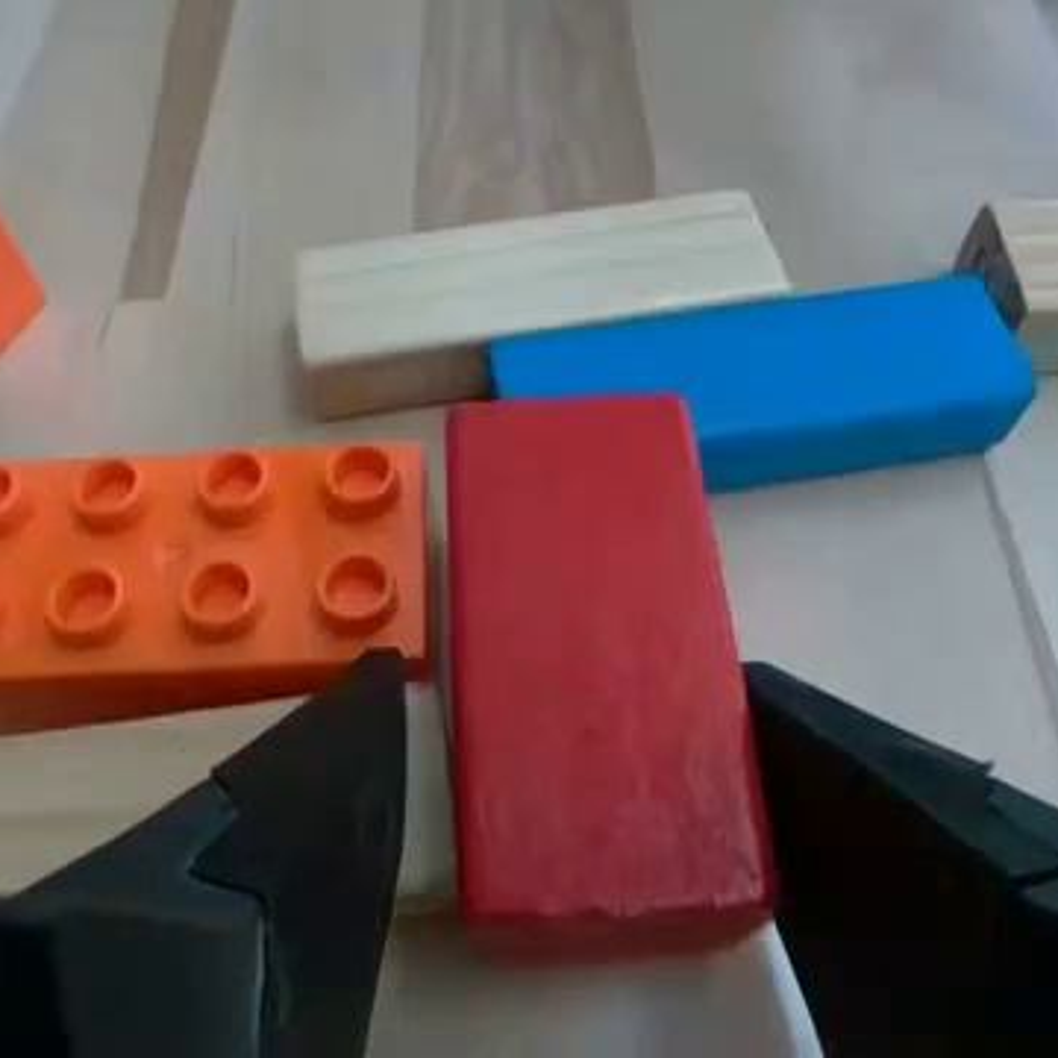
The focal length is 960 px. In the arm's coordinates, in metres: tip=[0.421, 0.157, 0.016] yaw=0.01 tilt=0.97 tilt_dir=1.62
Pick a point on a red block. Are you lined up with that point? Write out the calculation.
Red block: at (601, 662)
Where the gripper would land if it went straight down: (573, 697)
Offset right in the image: about 0.003 m
Offset up in the image: about -0.002 m
Image right, in the arm's axes = (cos(yaw), sin(yaw)) = (cos(0.01), sin(0.01)) = (1.000, 0.010)
Image up, in the arm's axes = (-sin(yaw), cos(yaw)) = (-0.010, 1.000)
Move = offset right * image right + offset up * image up = 0.003 * (1.000, 0.010) + (-0.002) * (-0.010, 1.000) = (0.003, -0.002) m
Target = tip + move = (0.421, 0.157) + (0.003, -0.002) = (0.424, 0.155) m
Length of the move = sqrt(0.003^2 + (-0.002)^2) = 0.004 m
Lined up (within 0.02 m)? 0.004 < 0.02, so yes
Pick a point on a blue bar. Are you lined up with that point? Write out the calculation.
Blue bar: at (762, 374)
Where the gripper would land if it went straight down: (573, 697)
Offset right in the image: about 0.029 m
Offset up in the image: about 0.050 m
Image right, in the arm's axes = (cos(yaw), sin(yaw)) = (cos(0.01), sin(0.01)) = (1.000, 0.010)
Image up, in the arm's axes = (-sin(yaw), cos(yaw)) = (-0.010, 1.000)
Move = offset right * image right + offset up * image up = 0.029 * (1.000, 0.010) + 0.050 * (-0.010, 1.000) = (0.029, 0.050) m
Target = tip + move = (0.421, 0.157) + (0.029, 0.050) = (0.450, 0.207) m
Length of the move = sqrt(0.029^2 + 0.050^2) = 0.058 m
Lined up (within 0.02 m)? 0.058 >= 0.02, so no
